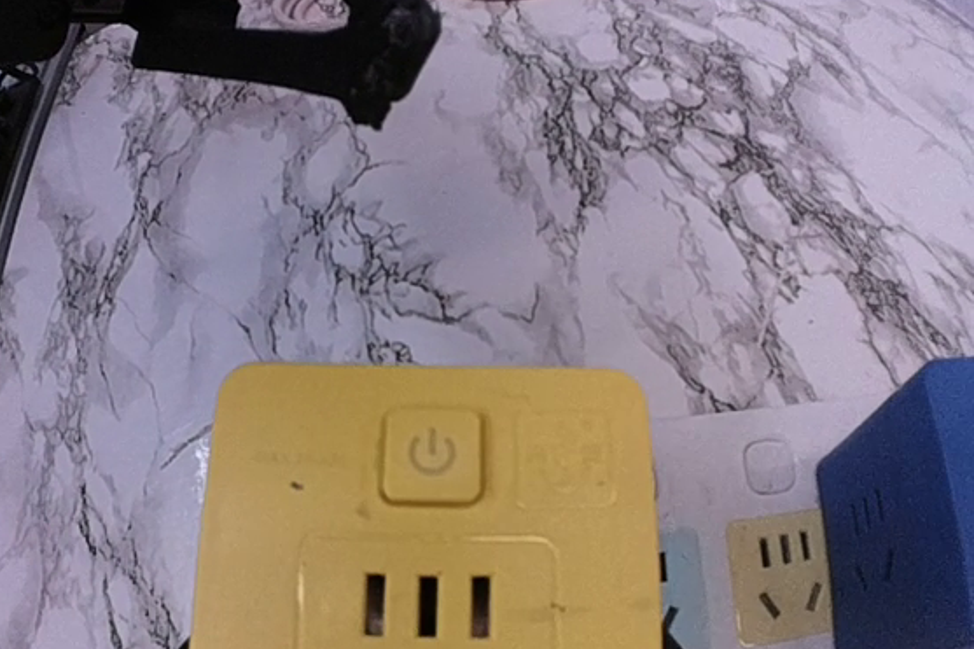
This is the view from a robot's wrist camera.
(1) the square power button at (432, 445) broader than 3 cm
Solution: no
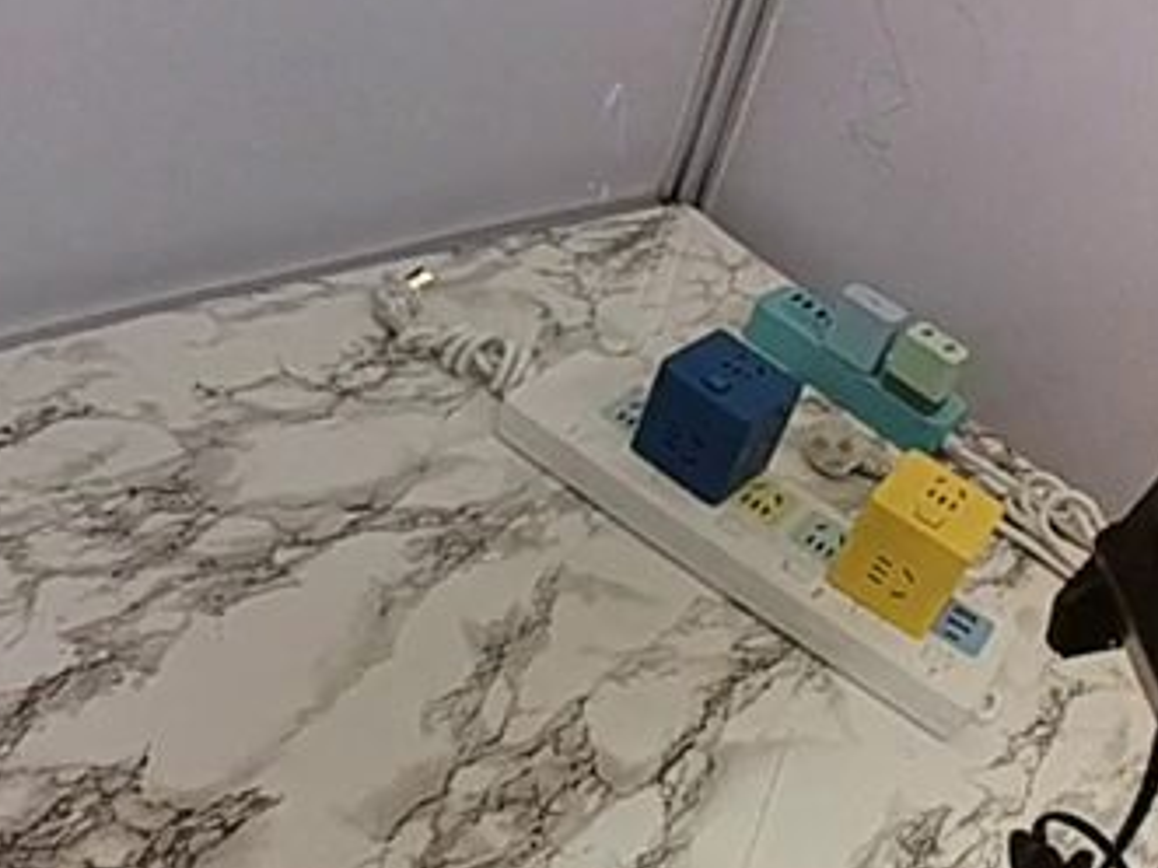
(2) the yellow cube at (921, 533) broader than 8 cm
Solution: no
